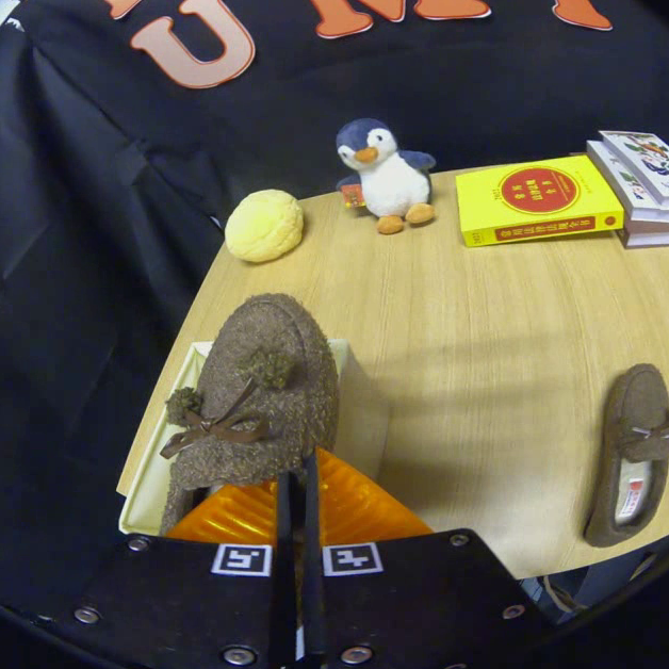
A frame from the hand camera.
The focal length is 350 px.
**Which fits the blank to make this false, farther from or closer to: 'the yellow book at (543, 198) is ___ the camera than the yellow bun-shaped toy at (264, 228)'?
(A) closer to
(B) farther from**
(B) farther from

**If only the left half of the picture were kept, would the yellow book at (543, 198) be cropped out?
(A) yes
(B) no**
(A) yes

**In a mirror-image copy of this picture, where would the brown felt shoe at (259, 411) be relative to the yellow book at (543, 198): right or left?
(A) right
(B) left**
(A) right

